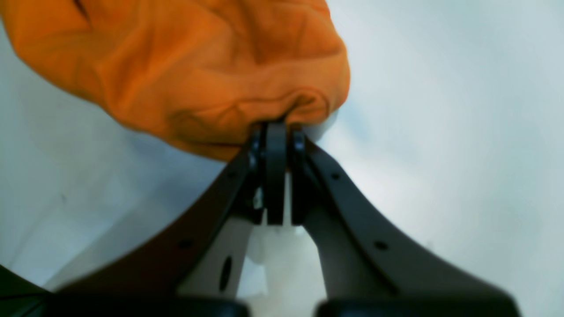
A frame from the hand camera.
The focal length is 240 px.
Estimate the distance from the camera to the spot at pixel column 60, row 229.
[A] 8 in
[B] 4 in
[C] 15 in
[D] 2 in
[A]

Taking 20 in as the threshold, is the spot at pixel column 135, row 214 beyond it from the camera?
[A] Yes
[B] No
[B]

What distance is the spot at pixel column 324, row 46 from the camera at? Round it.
5 in

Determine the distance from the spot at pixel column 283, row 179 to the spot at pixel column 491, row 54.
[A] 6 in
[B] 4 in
[A]

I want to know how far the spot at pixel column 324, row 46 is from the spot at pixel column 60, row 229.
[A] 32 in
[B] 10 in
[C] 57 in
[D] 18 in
[B]

